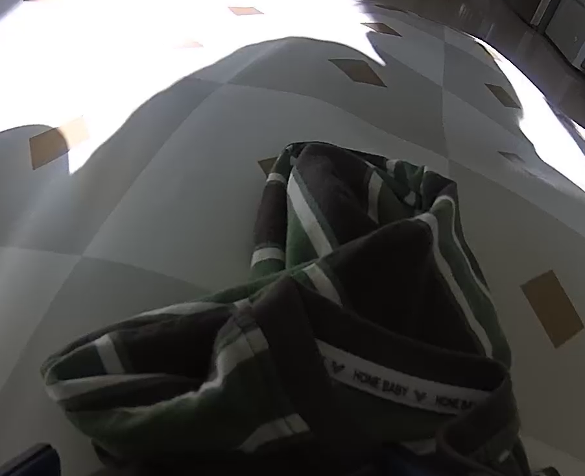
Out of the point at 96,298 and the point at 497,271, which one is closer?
the point at 96,298

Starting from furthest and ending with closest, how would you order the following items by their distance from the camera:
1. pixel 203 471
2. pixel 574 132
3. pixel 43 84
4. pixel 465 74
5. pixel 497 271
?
pixel 574 132 > pixel 465 74 > pixel 43 84 > pixel 497 271 > pixel 203 471

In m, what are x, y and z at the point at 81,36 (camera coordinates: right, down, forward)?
(-0.182, -0.195, 0.390)

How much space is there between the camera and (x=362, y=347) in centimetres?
13.4

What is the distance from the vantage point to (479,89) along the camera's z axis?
20.82 inches

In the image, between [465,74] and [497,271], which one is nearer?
[497,271]

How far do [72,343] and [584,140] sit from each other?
78.3cm

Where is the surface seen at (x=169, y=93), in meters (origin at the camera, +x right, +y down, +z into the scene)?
(-0.082, -0.103, 0.322)

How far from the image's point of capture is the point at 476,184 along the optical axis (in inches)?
12.64

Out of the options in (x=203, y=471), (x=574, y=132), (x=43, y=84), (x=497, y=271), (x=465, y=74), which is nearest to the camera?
(x=203, y=471)

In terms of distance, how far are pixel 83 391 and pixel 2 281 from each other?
12.0cm

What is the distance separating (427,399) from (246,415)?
54mm

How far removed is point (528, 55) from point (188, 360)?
271.7cm

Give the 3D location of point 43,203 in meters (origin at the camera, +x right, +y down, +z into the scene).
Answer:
(-0.140, -0.024, 0.251)

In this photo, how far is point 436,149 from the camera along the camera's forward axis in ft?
1.118

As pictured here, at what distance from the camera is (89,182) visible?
9.96 inches

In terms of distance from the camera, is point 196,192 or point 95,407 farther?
point 196,192

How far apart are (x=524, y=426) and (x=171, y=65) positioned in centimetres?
35.9

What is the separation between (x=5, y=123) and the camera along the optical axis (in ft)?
0.981

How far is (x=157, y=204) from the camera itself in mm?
237

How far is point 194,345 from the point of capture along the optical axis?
137 millimetres

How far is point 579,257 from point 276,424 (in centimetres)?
29.1

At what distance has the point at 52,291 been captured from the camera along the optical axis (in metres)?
0.200
